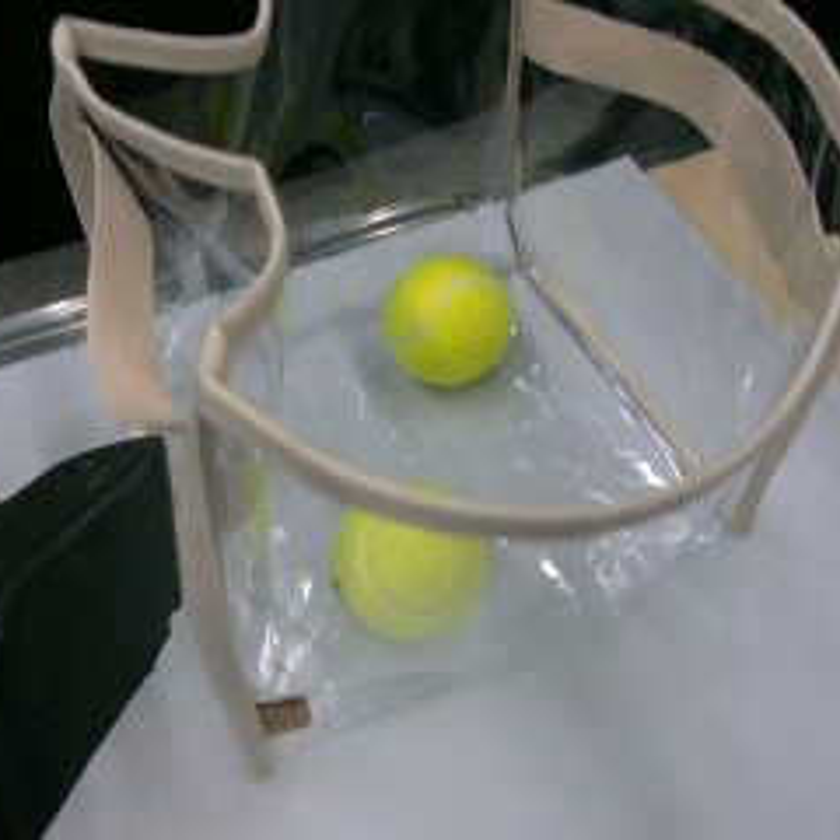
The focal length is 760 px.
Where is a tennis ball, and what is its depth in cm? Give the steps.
Location: (446, 306)
Opposite edges: (383, 320), (509, 320)
Size in pixels = 509 − 383 = 126 px
Physical size ≈ 6.4 cm
Depth = focal length × physical size ÷ size in pixels = 760 × 6.4 ÷ 126 = 38.6 cm
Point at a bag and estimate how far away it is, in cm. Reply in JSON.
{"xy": [621, 148], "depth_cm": 52.2}
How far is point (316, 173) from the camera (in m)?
0.390
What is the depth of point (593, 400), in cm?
41.0
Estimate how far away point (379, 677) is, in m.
0.329
